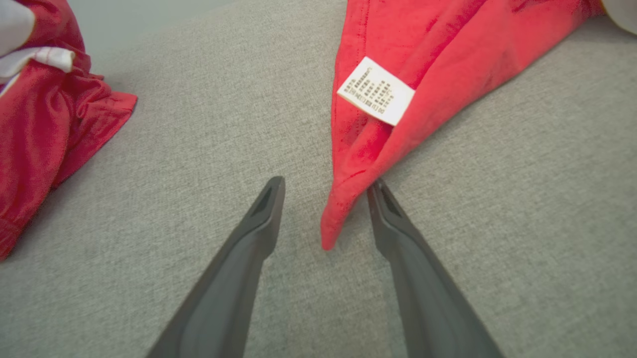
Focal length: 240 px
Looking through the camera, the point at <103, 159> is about 15.6 centimetres away.
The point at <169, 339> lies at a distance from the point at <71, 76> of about 19.7 centimetres.
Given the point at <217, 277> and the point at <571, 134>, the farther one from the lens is the point at <571, 134>.
